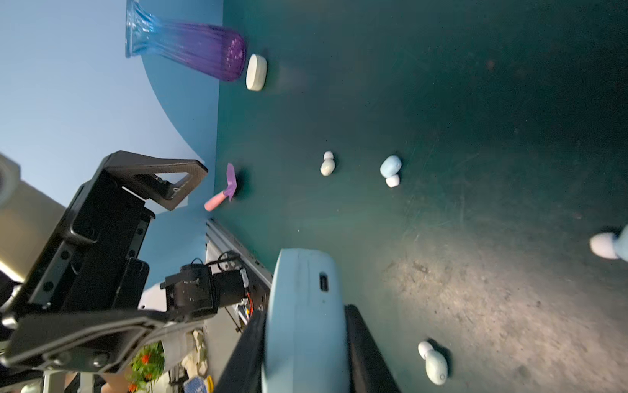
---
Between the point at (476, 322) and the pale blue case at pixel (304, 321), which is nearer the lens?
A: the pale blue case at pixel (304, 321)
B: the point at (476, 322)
A
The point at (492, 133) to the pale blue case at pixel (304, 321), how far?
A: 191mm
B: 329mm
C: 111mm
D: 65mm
A
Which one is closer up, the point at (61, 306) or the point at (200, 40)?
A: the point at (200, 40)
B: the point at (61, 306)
B
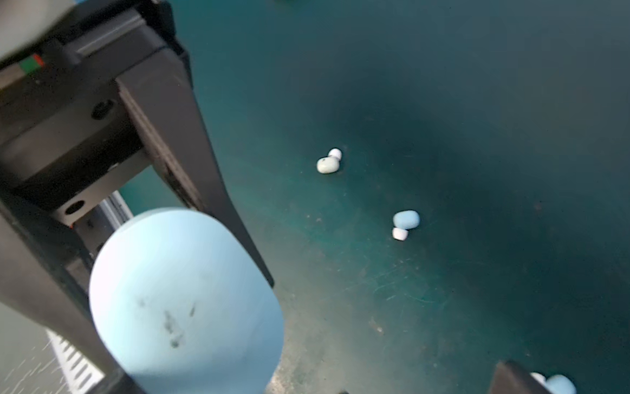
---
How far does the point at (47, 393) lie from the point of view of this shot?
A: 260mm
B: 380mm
B
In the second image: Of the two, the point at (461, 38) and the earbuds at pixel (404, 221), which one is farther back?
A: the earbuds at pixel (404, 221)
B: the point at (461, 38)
B
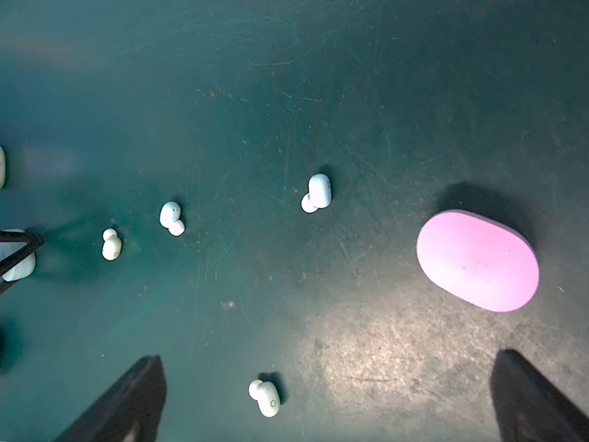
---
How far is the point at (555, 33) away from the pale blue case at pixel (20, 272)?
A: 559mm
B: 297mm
A
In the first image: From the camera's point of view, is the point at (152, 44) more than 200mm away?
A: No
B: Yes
B
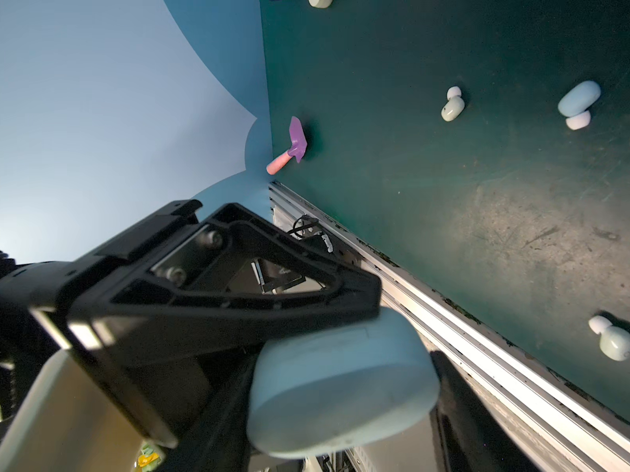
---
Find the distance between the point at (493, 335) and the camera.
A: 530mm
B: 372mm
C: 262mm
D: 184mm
C
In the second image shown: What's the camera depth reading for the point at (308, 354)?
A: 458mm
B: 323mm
B
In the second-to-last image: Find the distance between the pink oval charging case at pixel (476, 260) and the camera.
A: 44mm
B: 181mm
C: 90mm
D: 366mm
B
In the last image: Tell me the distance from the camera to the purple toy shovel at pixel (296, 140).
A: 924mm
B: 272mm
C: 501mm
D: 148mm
C
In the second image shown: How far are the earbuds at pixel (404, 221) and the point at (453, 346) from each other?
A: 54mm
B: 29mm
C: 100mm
C
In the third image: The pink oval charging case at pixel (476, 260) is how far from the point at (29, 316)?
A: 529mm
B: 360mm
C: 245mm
A
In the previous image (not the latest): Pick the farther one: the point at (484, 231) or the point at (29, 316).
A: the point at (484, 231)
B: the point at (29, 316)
B
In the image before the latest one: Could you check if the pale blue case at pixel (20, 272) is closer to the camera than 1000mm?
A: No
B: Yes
B
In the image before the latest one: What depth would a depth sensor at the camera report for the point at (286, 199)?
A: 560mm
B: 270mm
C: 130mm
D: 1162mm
B
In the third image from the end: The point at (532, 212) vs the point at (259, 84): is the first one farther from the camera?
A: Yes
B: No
B
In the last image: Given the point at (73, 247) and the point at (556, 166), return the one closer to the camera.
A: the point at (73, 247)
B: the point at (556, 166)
B
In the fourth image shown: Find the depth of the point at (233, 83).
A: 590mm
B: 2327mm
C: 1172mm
A
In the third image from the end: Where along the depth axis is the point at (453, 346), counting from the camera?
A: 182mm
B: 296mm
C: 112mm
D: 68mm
B
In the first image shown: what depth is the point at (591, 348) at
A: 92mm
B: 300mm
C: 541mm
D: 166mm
D
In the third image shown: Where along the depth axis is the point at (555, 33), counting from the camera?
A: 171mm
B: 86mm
A
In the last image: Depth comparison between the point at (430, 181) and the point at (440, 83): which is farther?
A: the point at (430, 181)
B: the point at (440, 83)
A
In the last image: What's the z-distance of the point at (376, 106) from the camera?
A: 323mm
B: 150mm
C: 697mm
A
